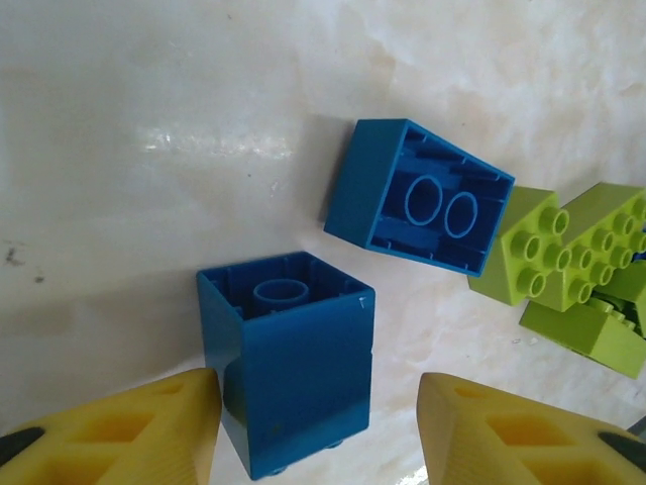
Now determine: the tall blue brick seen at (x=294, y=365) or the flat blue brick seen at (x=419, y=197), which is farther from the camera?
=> flat blue brick
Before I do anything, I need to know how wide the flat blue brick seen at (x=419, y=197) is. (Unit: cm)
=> 3.1
